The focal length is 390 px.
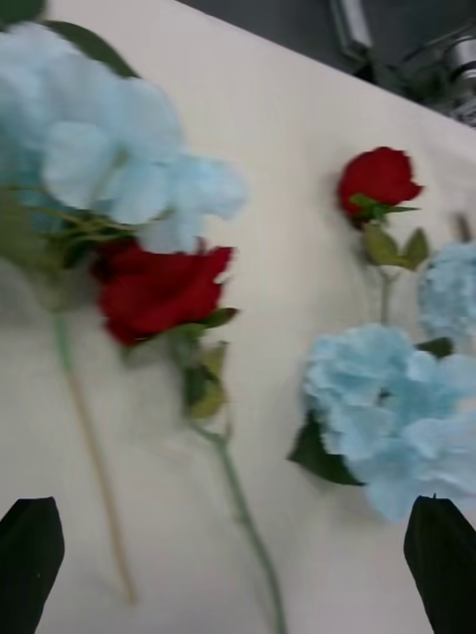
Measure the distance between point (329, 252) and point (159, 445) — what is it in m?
0.271

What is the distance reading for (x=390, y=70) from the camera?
2251mm

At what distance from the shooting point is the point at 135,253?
0.208 m

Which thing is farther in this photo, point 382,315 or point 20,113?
point 382,315

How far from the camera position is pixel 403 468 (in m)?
0.273

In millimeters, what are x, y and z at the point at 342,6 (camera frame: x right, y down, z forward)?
(626, -1829, 2256)

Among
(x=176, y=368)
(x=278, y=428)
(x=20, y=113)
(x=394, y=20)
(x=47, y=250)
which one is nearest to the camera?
(x=20, y=113)

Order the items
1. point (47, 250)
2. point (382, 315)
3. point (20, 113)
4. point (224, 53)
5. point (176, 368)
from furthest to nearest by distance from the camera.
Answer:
point (382, 315)
point (224, 53)
point (176, 368)
point (47, 250)
point (20, 113)

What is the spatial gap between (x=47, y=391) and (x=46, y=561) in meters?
0.140

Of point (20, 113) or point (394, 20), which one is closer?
point (20, 113)

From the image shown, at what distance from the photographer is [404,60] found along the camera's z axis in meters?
2.828

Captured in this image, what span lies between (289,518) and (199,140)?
1.057 feet

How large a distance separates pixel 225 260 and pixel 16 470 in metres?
0.160

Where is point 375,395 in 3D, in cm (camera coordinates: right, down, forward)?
(10.5, 5.9, 29.2)

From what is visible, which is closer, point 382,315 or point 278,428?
point 278,428

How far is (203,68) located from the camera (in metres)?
0.357

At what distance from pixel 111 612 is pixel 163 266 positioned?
194mm

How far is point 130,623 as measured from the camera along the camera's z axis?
21.8cm

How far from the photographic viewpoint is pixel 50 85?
153mm

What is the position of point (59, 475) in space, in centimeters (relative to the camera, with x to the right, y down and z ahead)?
(-9.7, 8.8, 21.3)

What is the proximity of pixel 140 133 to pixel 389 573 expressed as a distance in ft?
1.392

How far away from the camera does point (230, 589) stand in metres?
0.261

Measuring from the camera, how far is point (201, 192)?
0.177 meters
